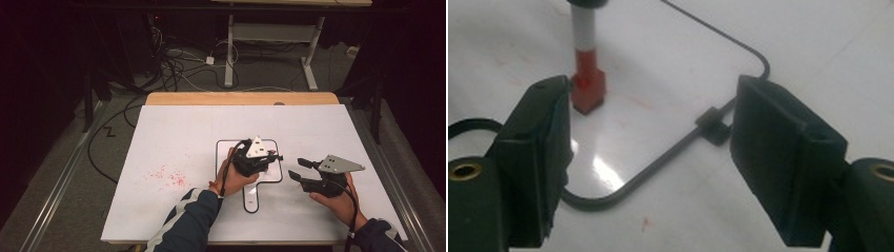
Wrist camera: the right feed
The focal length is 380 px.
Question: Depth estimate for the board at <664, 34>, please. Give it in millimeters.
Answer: The camera is 256 mm from the board at <664, 34>.

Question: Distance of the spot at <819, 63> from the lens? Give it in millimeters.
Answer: Approximately 264 mm.

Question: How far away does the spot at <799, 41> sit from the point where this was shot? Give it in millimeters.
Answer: Somewhere near 278 mm.

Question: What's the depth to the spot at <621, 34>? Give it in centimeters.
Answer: Looks like 24.8 cm.

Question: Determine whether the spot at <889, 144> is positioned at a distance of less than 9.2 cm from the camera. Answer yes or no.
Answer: no

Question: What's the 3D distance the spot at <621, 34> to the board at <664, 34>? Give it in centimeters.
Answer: Somewhere around 2.9 cm.

